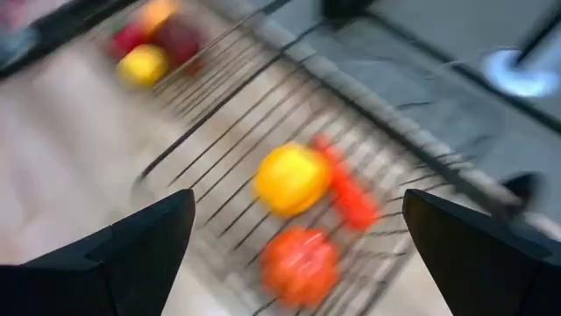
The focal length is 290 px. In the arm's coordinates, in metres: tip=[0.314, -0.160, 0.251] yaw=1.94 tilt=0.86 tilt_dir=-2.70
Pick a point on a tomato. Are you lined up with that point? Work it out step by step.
Tomato: at (299, 257)
Going straight down, the gripper lands at: (308, 270)
Error right in the picture ≈ -0.009 m
Error up in the picture ≈ 0.012 m
Picture right, in the arm's axes = (cos(yaw), sin(yaw)) = (cos(1.94), sin(1.94)) = (-0.361, 0.933)
Picture up, in the arm's axes = (-sin(yaw), cos(yaw)) = (-0.933, -0.361)
Move = error right × picture right + error up × picture up = -0.009 × (-0.361, 0.933) + 0.012 × (-0.933, -0.361) = (-0.008, -0.013) m
New position = tip + move = (0.314, -0.160) + (-0.008, -0.013) = (0.306, -0.173) m
Distance to move = √((-0.008)² + (-0.013)²) = 0.015 m
Lined up (within 0.02 m)? 0.015 < 0.02, so yes
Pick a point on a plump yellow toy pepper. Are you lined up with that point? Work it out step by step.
Plump yellow toy pepper: at (143, 66)
Going straight down, the gripper lands at: (308, 270)
Error right in the picture ≈ -0.237 m
Error up in the picture ≈ 0.292 m
Picture right, in the arm's axes = (cos(yaw), sin(yaw)) = (cos(1.94), sin(1.94)) = (-0.361, 0.933)
Picture up, in the arm's axes = (-sin(yaw), cos(yaw)) = (-0.933, -0.361)
Move = error right × picture right + error up × picture up = -0.237 × (-0.361, 0.933) + 0.292 × (-0.933, -0.361) = (-0.187, -0.327) m
New position = tip + move = (0.314, -0.160) + (-0.187, -0.327) = (0.127, -0.487) m
Distance to move = √((-0.187)² + (-0.327)²) = 0.377 m
Lined up (within 0.02 m)? 0.377 ≥ 0.02, so no
